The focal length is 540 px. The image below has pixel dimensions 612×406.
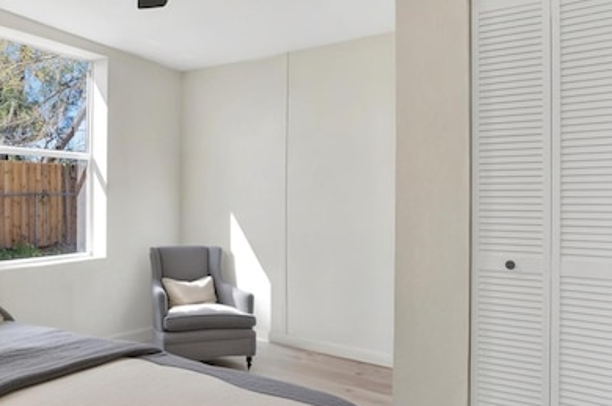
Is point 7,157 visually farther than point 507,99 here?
Yes

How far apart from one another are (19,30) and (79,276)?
6.41 ft

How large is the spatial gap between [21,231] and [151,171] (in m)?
1.38

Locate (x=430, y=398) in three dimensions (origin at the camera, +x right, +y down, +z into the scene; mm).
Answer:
(644, 1029, 2921)

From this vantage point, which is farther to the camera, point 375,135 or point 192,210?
point 192,210

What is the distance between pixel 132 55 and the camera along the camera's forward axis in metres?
4.76

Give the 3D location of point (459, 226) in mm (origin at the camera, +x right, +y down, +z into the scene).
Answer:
(775, 120, 2860)

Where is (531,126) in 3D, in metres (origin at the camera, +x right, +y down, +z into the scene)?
(1.09, -0.38, 2.75)

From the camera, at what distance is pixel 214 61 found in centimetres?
505

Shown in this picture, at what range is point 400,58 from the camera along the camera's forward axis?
301 centimetres

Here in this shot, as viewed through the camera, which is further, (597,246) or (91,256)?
(91,256)

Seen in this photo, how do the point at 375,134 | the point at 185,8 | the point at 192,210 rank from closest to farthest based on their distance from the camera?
the point at 185,8, the point at 375,134, the point at 192,210

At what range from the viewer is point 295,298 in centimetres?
480

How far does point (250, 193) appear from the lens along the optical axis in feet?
16.5

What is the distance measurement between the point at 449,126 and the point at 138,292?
10.6 ft

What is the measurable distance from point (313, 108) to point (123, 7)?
71.4 inches

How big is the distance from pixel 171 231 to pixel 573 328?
3694 mm

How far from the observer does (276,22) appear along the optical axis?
401cm

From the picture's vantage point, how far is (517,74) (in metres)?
2.78

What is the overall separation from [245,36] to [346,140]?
1188mm

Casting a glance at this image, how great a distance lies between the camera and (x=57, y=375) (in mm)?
2087

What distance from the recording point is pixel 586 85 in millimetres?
2638

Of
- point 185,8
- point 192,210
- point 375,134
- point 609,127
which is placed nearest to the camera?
point 609,127
